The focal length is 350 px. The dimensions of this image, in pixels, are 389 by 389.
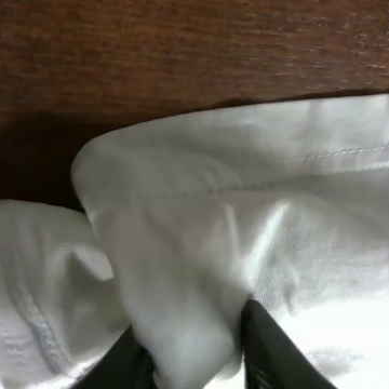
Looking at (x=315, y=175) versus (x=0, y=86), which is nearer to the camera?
(x=0, y=86)

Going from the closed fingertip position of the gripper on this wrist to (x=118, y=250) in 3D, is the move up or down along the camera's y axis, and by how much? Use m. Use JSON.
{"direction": "up", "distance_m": 0.020}

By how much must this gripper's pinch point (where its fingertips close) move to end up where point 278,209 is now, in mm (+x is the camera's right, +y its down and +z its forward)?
(20, -30, 0)

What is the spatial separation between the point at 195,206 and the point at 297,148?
3.4 cm

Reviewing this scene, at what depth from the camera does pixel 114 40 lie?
3.16 inches

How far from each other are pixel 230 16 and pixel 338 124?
0.042m

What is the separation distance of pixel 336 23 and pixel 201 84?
0.038 meters

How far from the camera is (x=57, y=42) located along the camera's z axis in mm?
78

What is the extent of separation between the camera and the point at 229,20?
83mm

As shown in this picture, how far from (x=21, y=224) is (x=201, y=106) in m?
0.053

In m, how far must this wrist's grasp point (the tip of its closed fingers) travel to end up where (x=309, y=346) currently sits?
0.033

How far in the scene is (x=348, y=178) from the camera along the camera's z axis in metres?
0.103

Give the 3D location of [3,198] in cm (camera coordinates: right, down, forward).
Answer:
(-4.8, 0.1, 9.0)

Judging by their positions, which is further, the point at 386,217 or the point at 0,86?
the point at 386,217

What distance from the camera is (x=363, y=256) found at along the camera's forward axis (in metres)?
0.097

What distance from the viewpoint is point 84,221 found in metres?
0.091

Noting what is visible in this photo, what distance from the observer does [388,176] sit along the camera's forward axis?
10.4 cm

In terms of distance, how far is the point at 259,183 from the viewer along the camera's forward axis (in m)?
0.098

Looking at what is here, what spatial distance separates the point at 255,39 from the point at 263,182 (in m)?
0.037

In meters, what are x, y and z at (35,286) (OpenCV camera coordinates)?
(-0.038, 0.022, 0.084)

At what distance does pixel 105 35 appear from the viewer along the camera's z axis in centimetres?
8.0

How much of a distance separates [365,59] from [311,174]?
1.35 inches

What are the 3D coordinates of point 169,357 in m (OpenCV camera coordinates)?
(-0.006, 0.037, 0.079)

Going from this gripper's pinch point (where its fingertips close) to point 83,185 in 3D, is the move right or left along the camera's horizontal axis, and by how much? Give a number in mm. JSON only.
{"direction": "left", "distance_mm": 30}
